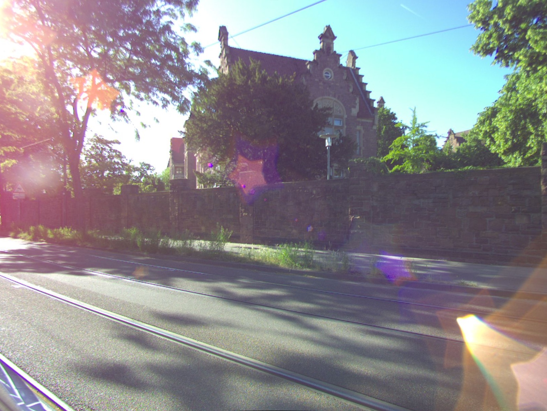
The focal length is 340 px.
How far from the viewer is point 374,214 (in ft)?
33.5

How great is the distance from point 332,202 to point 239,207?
14.1 feet

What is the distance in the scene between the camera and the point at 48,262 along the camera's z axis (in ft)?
35.1

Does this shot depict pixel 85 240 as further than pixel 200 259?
Yes

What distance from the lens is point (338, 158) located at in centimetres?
2034

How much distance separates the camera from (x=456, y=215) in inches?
348

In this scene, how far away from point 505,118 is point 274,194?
35.0 ft

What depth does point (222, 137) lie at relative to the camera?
69.6 feet

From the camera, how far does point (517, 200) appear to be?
8016mm

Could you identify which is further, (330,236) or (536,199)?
(330,236)

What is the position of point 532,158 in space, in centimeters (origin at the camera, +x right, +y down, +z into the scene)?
(1185, -207, 1547)

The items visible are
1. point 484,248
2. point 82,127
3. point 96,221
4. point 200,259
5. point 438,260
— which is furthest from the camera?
point 96,221

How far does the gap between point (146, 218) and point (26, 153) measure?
27270mm

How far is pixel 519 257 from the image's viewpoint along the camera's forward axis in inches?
310

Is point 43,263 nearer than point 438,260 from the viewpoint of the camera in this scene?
No

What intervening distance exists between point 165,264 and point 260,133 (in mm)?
8625

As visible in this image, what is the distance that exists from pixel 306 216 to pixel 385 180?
299 centimetres

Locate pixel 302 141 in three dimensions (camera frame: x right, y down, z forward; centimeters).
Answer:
(142, -312, 1699)

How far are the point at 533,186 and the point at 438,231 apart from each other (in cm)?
232

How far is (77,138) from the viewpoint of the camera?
14.9 metres

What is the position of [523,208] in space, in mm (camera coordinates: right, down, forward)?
(5875, 61, 7948)

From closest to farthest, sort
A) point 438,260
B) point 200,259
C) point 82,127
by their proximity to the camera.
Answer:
point 438,260
point 200,259
point 82,127

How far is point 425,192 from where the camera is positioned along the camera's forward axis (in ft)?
30.4
